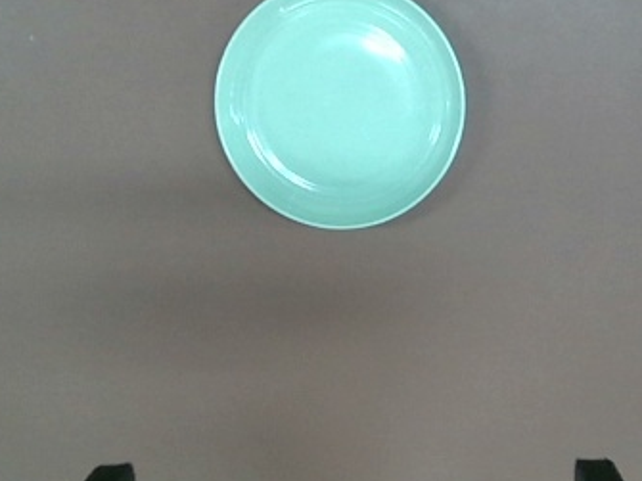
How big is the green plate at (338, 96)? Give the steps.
Physical span ≈ 19.7 cm
Edges: (250, 13), (428, 191)
Span in pixels = sqrt((428 - 250)^2 + (191 - 13)^2) = 252 px
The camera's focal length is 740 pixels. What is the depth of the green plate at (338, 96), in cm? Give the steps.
Distance = focal length * physical span / span in pixels = 740 * 19.7 / 252 = 57.8 cm
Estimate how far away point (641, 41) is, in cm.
59.5
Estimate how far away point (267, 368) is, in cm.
65.3
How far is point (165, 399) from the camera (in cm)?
66.1
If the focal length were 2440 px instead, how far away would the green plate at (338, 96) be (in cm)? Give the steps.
Distance = focal length * physical span / span in pixels = 2440 * 19.7 / 252 = 190.7 cm
